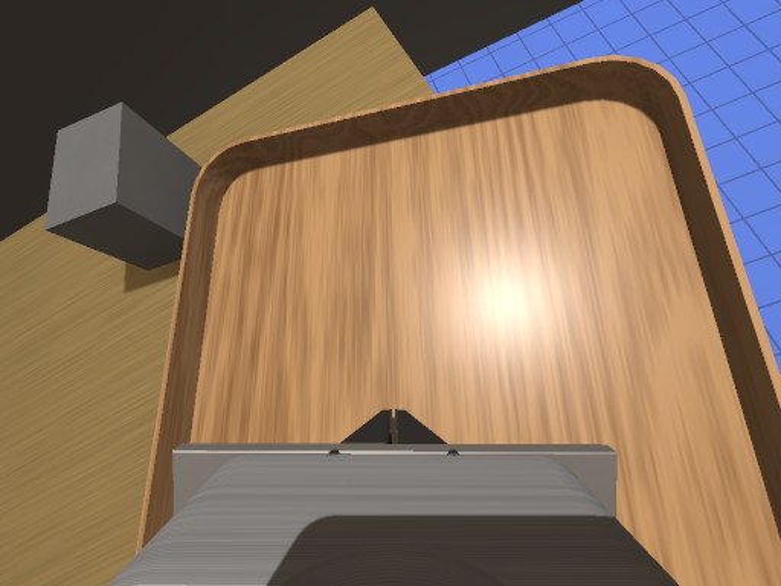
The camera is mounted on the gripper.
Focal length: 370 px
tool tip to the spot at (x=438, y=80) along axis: 67 mm
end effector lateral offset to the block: 129 mm to the left
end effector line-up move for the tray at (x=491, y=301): 44 mm to the right; 52 mm up
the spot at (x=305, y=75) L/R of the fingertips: Left
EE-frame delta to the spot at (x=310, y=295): 43 mm to the left; 53 mm up; 39 mm forward
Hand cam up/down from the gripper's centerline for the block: Up
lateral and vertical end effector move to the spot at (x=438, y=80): 26 mm to the right; 178 mm up
